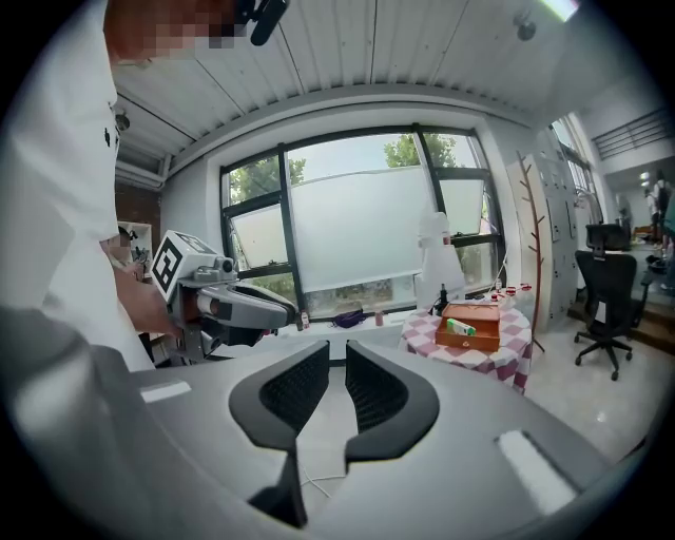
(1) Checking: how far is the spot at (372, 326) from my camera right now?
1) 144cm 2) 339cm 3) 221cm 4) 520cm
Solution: 1
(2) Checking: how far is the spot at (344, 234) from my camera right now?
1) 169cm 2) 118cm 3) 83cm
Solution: 1
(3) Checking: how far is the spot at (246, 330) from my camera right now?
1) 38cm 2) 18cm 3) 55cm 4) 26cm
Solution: 2
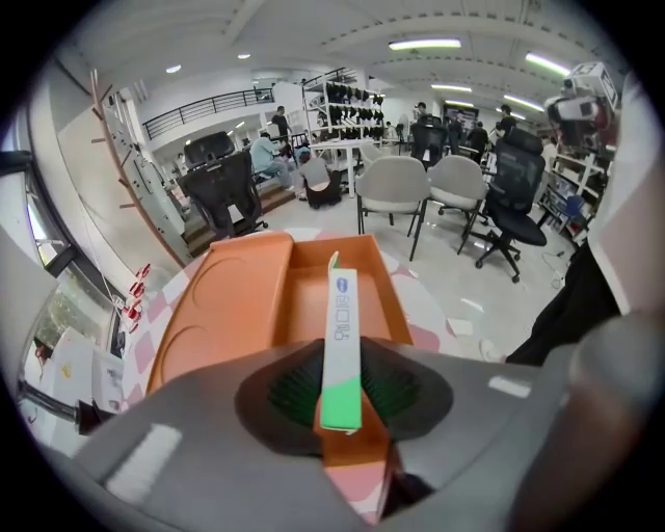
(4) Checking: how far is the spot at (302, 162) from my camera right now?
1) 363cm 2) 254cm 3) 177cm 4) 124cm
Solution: 3
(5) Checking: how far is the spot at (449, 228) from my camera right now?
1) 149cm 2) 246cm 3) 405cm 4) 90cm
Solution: 1
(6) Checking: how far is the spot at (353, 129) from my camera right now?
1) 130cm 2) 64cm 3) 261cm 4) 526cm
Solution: 3
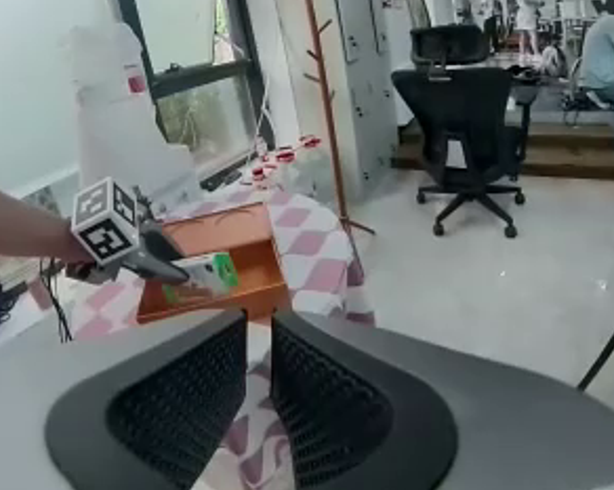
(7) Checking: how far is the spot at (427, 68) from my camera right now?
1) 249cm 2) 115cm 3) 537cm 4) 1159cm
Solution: 2
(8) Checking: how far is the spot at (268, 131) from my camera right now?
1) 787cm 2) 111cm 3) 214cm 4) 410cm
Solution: 3
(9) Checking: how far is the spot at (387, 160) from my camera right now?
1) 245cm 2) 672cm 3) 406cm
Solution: 1
